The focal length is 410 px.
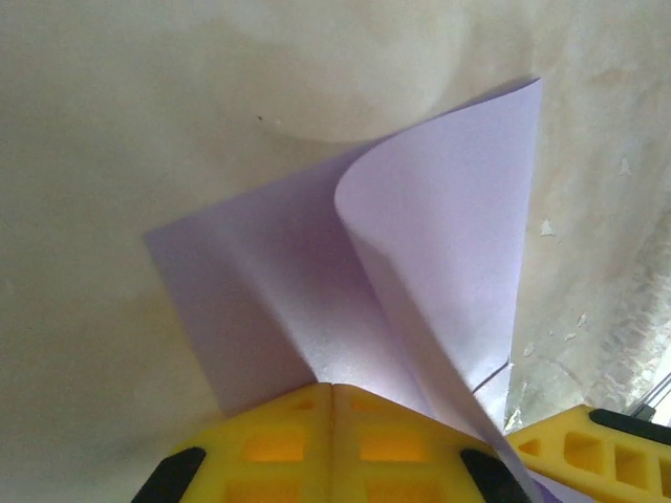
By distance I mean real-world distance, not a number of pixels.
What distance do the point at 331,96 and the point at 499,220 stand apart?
6.7 cm

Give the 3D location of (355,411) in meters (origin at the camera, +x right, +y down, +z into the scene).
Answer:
(0.005, 0.030, 0.078)

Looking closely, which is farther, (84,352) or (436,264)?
(436,264)

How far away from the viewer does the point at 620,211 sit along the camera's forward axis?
0.168 m

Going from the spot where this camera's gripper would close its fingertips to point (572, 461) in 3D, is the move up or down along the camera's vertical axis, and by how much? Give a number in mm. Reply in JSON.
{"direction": "down", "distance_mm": 29}

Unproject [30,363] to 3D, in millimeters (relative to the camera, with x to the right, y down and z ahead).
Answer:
(-40, 14, 54)

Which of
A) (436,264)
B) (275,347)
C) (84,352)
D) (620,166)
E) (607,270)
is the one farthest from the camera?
(607,270)

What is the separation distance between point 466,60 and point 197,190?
6.1 cm

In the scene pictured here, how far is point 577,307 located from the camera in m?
0.178

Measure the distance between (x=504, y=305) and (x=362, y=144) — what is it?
0.280 ft

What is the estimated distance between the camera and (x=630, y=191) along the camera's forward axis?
0.167 metres

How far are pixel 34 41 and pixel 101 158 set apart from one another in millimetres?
13

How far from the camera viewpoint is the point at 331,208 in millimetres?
76

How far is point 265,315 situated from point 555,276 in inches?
4.78

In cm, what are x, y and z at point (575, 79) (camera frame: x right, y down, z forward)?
(6.7, -4.8, 11.1)

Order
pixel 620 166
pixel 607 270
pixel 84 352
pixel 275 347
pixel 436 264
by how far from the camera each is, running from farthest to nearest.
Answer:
pixel 607 270 > pixel 620 166 > pixel 436 264 > pixel 275 347 > pixel 84 352

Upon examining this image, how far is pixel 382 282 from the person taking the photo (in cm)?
9.3

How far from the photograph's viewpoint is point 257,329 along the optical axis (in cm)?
7.5

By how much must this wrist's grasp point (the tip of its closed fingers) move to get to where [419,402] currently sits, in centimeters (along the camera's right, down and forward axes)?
(2.6, 1.0, 2.8)

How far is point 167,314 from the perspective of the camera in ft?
0.209

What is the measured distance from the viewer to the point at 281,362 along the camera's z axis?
3.22 inches

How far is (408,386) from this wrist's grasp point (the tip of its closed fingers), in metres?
0.030

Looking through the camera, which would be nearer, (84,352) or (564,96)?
(84,352)

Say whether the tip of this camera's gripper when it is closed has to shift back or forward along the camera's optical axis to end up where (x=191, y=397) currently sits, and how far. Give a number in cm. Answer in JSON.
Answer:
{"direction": "back", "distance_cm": 2.1}

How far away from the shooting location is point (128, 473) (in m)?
0.070

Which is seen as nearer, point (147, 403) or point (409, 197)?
point (147, 403)

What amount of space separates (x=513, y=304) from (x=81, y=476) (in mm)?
125
